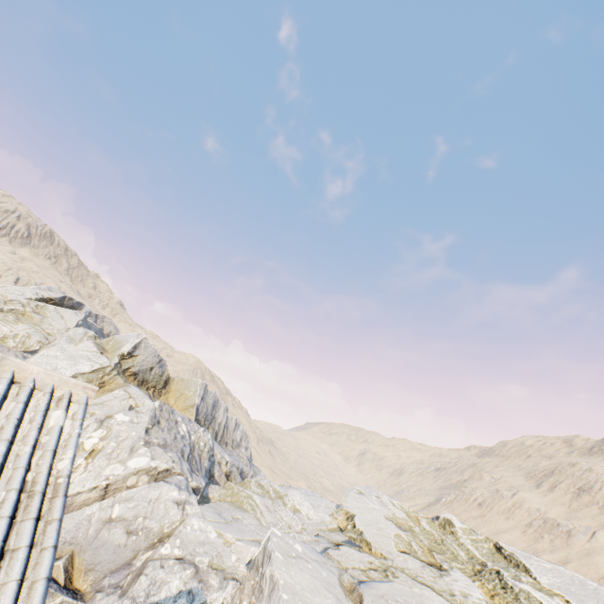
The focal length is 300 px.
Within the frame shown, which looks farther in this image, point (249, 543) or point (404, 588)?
point (249, 543)

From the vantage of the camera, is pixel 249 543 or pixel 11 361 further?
pixel 249 543

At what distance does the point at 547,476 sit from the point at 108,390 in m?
94.3

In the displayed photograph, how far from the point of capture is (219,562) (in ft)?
30.6

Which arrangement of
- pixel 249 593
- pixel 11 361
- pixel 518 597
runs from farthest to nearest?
pixel 518 597 > pixel 249 593 > pixel 11 361

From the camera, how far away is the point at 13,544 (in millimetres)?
2264

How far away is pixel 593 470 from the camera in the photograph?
65.6 m

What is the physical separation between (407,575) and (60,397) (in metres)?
14.2

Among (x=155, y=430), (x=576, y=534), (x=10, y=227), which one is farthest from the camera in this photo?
(x=10, y=227)

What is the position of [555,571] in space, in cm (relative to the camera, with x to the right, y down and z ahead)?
(975, 1037, 1162)

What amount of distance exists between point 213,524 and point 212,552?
4.13 m

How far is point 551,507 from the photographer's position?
5738 cm

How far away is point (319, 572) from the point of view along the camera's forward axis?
927 centimetres

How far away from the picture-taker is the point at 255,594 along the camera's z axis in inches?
338

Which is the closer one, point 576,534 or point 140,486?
point 140,486

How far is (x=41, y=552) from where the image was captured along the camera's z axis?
7.70 feet

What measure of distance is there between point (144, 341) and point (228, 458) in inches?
446

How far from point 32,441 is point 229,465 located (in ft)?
73.4

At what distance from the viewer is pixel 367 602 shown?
29.1 feet

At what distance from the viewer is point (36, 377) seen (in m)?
3.11

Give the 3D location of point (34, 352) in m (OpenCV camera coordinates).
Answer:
(-20.45, 3.86, 23.08)

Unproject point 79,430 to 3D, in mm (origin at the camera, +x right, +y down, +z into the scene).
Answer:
(-2321, 1346, 3154)

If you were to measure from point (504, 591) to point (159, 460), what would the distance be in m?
14.3
